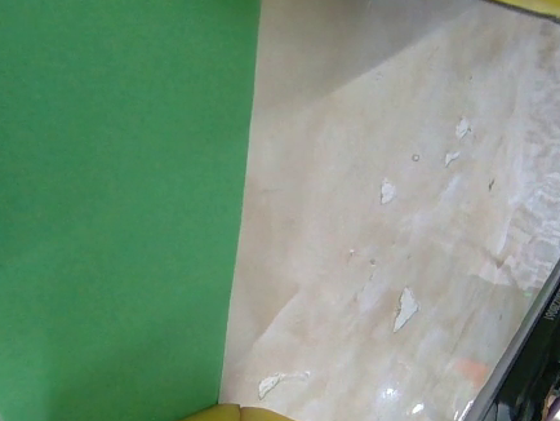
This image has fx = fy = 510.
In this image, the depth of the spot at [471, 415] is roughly twenty-five centimetres.
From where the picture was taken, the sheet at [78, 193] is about six centimetres away.
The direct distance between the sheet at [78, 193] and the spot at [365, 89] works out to seven centimetres.
